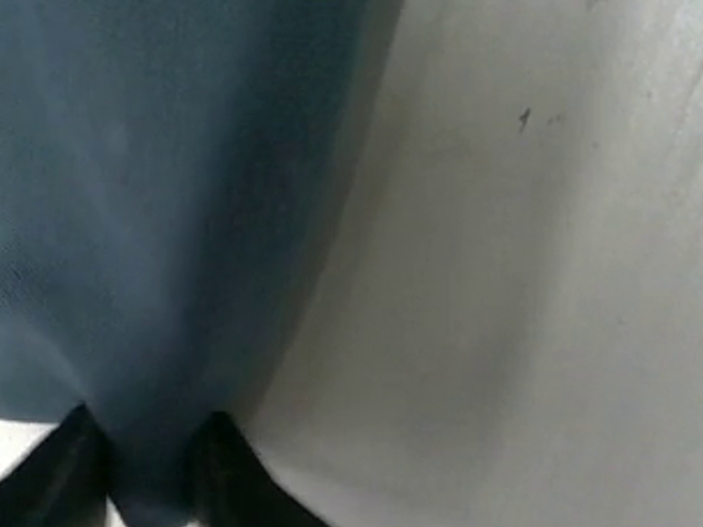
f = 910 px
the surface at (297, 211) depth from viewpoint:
13 cm.
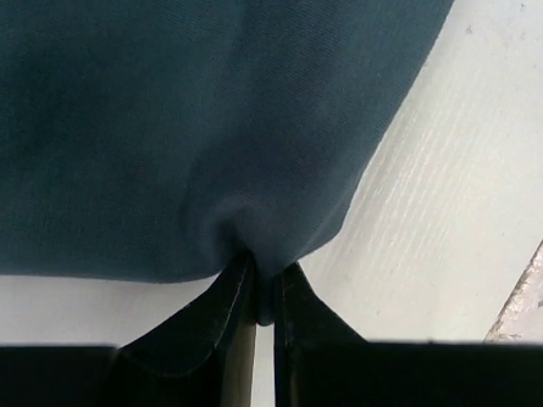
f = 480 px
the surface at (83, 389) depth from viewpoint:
4 cm.
